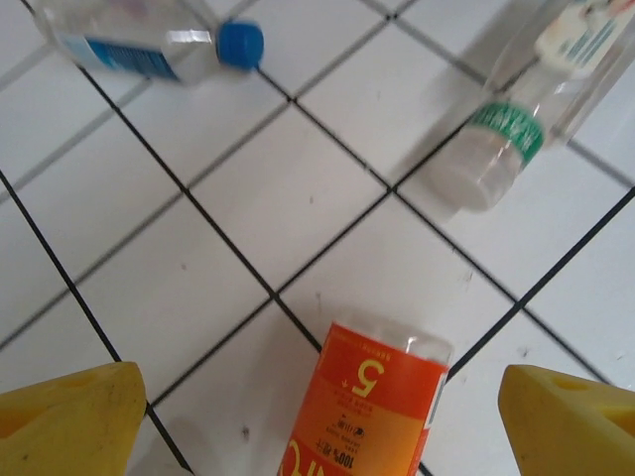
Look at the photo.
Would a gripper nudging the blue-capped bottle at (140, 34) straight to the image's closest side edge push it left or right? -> Left
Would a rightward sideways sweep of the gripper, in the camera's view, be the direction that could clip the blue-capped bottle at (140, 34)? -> No
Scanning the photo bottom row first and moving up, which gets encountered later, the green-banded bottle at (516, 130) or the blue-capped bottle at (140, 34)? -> The blue-capped bottle
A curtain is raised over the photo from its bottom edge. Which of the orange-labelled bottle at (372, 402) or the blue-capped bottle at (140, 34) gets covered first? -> The orange-labelled bottle
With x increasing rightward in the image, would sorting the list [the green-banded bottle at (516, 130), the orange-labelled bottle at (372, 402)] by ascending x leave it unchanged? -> No
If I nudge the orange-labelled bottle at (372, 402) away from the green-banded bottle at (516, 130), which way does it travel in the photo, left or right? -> Left
